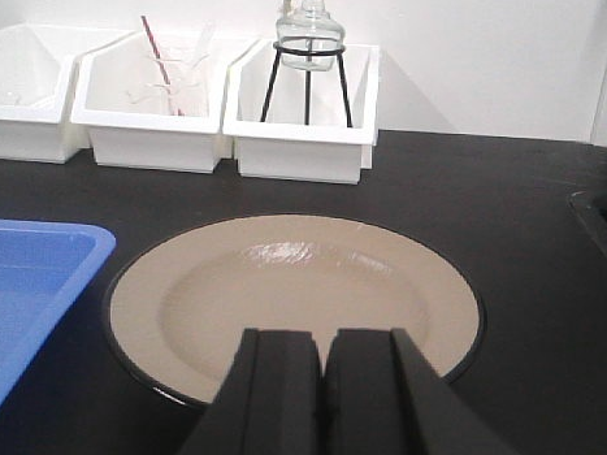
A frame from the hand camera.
Prompt: Do you have the whole plate in sight?
Response: Yes

Prompt: Can you see the black worktop?
Response: Yes

Prompt: From the camera, how far is the spot at (486, 129) (cm)? Digits only.
Response: 84.8

